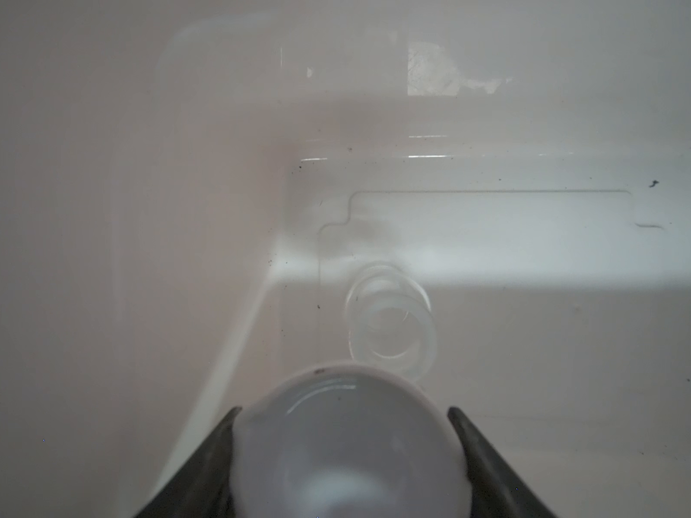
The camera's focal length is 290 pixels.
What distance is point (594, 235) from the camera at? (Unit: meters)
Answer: 0.179 meters
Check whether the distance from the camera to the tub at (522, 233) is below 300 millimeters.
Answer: Yes
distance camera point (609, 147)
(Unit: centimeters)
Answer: 17.6 centimeters
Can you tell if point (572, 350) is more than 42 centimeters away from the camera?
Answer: No
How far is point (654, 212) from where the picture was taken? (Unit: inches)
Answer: 6.9 inches
